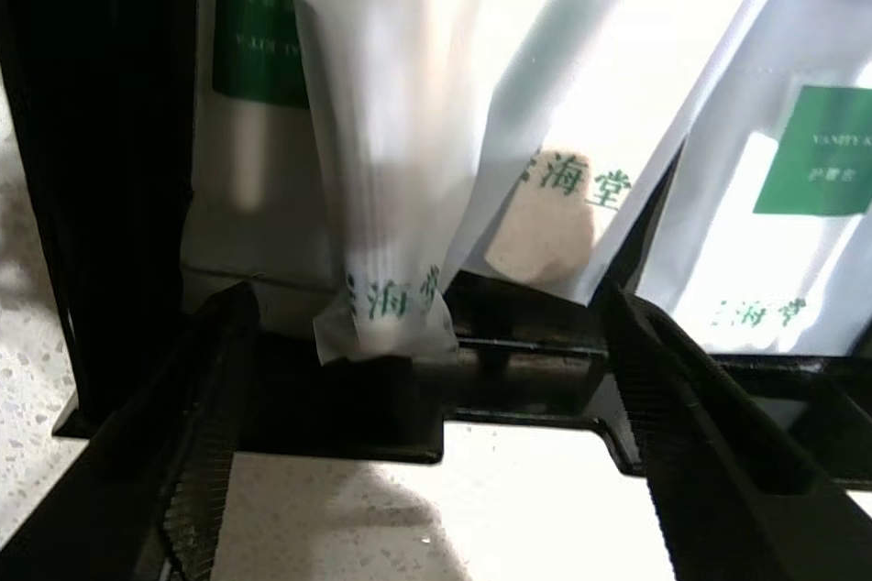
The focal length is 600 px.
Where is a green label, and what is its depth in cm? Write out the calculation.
Location: (854, 125)
Edge pixels: (844, 214), (848, 88)
Size in pixels = √((848 − 844)² + (214 − 88)²) = 126 px
Physical size ≈ 2.9 cm
Depth = focal length × physical size / size in pixels = 600 × 2.9 / 126 = 13.8 cm
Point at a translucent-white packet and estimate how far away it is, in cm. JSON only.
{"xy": [825, 157], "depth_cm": 13.1}
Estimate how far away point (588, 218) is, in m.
0.141
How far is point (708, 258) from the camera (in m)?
0.145
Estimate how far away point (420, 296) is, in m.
0.126
